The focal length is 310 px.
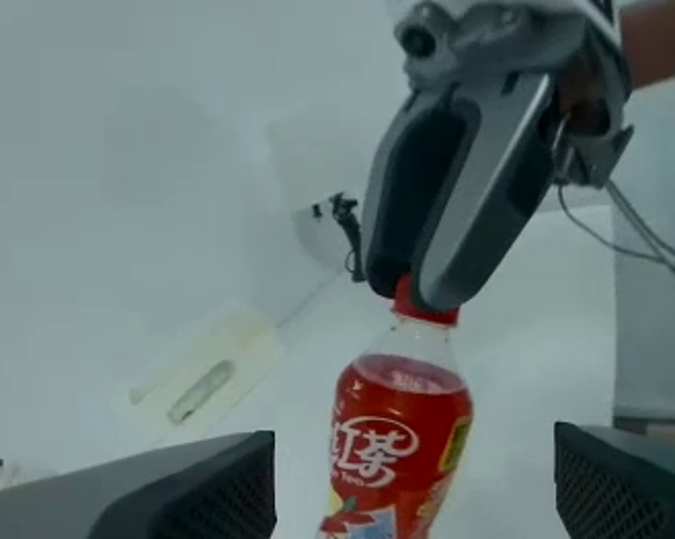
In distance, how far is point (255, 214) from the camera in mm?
655

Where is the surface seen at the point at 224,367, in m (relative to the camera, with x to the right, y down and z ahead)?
(-0.181, 0.151, 0.483)

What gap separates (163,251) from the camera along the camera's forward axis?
1.782 feet

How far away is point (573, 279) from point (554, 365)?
0.14 meters

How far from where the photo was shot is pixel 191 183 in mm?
579

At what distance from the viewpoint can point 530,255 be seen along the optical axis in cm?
39.2

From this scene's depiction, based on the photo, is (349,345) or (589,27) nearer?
(589,27)

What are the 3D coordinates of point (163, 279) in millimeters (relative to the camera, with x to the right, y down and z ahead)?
(-308, 16, 541)

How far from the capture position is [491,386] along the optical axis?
24.9cm

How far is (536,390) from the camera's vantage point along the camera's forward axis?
0.22 metres

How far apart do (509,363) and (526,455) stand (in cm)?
9.9

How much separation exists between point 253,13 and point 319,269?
645mm

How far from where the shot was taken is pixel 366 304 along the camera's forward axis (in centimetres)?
52.4

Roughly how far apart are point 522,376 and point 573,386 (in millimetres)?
48

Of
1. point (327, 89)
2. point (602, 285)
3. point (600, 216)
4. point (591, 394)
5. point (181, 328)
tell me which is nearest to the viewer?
point (591, 394)

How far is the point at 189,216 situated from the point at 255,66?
14.78 inches

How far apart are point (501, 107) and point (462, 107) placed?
0.068 feet

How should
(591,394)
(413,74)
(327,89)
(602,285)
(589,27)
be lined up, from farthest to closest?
1. (327,89)
2. (602,285)
3. (591,394)
4. (413,74)
5. (589,27)

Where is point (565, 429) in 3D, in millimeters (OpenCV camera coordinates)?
(47, 35, 50)

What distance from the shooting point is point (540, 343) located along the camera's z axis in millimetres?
257

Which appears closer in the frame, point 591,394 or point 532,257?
point 591,394

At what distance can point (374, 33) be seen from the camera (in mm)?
605

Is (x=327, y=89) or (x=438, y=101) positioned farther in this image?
(x=327, y=89)
